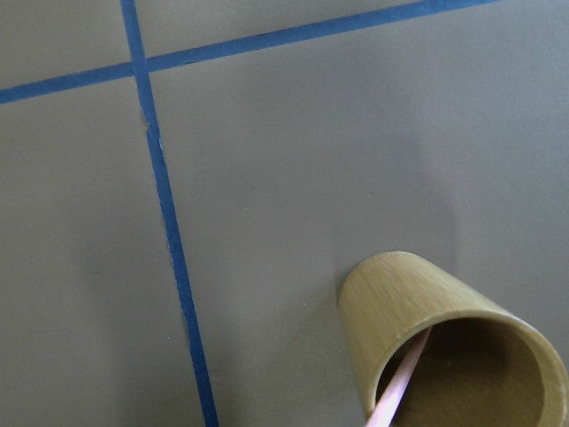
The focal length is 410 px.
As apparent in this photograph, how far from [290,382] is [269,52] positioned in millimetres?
239

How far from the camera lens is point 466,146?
28.9 centimetres

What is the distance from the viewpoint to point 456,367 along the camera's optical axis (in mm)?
250

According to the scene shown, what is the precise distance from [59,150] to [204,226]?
0.118 metres

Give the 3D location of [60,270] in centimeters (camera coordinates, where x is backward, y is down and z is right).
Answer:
(-30.3, 4.3, -16.6)

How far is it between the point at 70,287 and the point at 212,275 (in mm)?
106

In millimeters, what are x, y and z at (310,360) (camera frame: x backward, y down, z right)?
(-302, 109, 18)

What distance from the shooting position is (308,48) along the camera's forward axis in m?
0.287

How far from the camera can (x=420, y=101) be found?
288 millimetres

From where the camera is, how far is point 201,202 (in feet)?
0.972

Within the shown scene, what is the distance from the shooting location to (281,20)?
287 mm

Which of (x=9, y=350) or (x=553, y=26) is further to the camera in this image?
(x=9, y=350)

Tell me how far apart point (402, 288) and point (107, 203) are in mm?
214

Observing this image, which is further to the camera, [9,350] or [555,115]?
[9,350]

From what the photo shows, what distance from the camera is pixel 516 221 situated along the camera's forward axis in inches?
11.46

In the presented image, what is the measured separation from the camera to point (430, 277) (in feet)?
0.711

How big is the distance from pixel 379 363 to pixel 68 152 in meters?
0.255

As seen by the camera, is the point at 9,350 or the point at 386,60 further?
the point at 9,350

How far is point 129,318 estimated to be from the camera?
30.4 centimetres

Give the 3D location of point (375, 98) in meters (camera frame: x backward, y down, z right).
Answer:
(-0.288, -0.080, 0.063)

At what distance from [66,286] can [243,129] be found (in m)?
0.174
